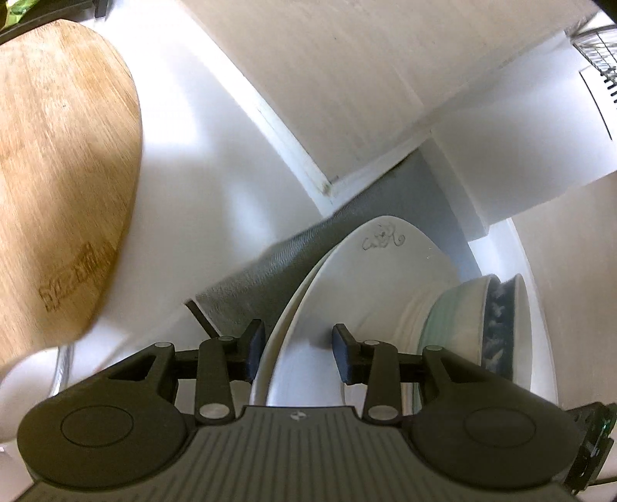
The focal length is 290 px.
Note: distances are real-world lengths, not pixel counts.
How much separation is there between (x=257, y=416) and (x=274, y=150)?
5.78 inches

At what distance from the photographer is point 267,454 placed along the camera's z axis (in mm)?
47

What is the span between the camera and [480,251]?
0.408 metres

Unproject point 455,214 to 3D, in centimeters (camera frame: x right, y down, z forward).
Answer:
(19.9, -5.6, 32.8)

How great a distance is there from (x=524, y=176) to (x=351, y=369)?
0.316 meters

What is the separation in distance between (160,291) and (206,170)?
0.090 metres

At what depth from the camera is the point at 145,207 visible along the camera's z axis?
159 mm

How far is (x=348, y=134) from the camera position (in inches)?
5.55

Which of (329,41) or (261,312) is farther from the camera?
(261,312)

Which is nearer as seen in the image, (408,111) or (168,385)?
(168,385)

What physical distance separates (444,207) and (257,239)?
0.818 feet

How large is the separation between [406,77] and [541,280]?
0.529 m

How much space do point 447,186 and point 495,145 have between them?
8.4 centimetres

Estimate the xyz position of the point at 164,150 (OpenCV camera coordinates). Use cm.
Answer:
(-9.6, -7.6, 17.6)

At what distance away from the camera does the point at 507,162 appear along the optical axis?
256 millimetres

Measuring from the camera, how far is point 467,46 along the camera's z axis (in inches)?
3.02

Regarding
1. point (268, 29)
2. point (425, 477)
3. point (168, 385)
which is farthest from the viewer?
point (268, 29)

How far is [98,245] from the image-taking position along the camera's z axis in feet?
0.413

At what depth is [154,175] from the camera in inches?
6.60

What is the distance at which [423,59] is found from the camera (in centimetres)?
9.3

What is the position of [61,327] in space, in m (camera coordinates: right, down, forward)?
(-0.121, 0.035, 0.104)

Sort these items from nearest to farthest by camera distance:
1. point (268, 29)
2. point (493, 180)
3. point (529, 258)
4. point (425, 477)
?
point (425, 477)
point (268, 29)
point (493, 180)
point (529, 258)
